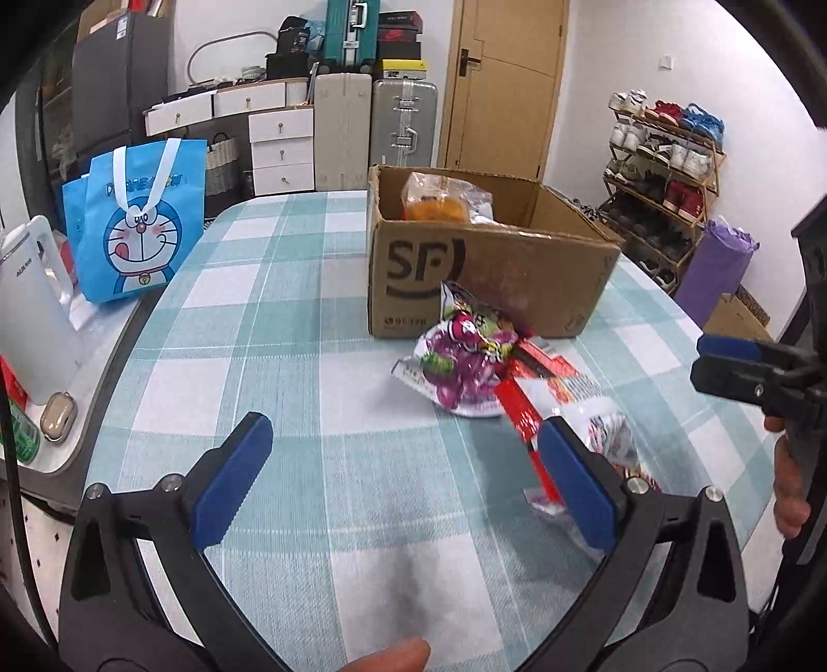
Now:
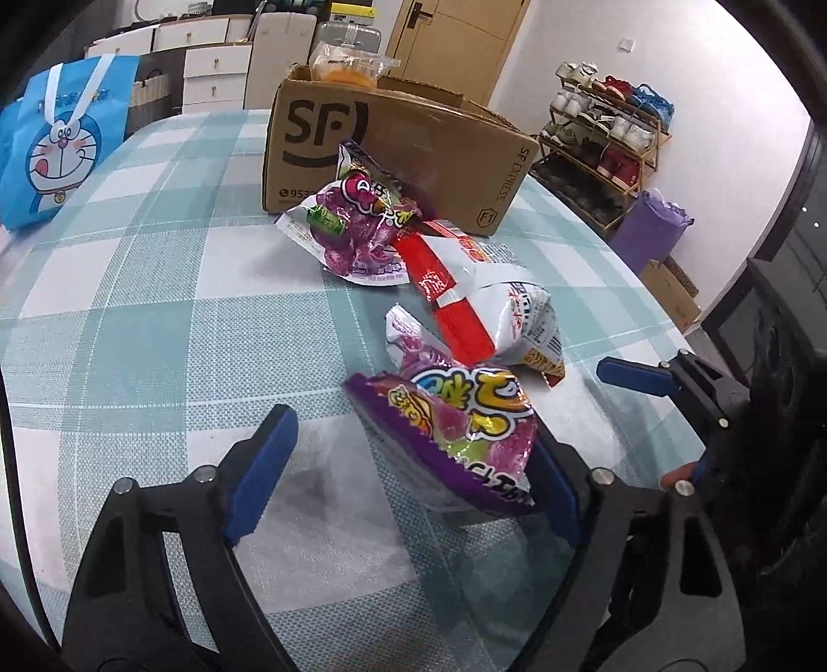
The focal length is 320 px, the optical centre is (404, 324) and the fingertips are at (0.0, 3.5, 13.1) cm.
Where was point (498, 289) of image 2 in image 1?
[580, 428]
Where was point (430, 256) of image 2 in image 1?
[524, 401]
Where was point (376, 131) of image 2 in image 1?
[472, 263]
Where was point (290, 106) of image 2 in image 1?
[389, 246]
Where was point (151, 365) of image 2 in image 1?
[292, 496]
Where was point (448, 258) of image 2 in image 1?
[539, 401]
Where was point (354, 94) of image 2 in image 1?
[451, 232]
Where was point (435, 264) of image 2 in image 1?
[529, 408]
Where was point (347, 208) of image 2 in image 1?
[454, 347]
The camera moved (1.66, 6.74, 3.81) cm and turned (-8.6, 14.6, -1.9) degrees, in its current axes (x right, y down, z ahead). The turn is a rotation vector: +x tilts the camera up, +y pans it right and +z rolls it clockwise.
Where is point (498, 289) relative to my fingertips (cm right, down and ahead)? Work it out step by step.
Same point in image 1: (580, 428)
Lens distortion: too large to triangulate
Depth by eye ≈ 17.2 cm
Right of the camera ≈ 5.3 cm
Down from the camera ≈ -2.0 cm
From the fingertips = (right, down, depth) - fingertips = (5.3, -2.0, 17.2) - (0.0, 3.5, 13.1) = (5.3, -5.5, 4.1) cm
Between the fingers? no
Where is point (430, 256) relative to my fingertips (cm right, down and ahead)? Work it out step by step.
Same point in image 1: (524, 401)
Lens distortion: too large to triangulate
Depth by eye ≈ 19.5 cm
Right of the camera = (x - centre x) × depth / focal length = (430 - 404) × 19.5 / 320 = 1.6 cm
Down from the camera = (y - centre y) × depth / focal length = (256 - 324) × 19.5 / 320 = -4.1 cm
From the fingertips = (right, down, depth) - fingertips = (1.6, -4.1, 19.5) - (0.0, 3.5, 13.1) = (1.6, -7.6, 6.4) cm
Between the fingers? no
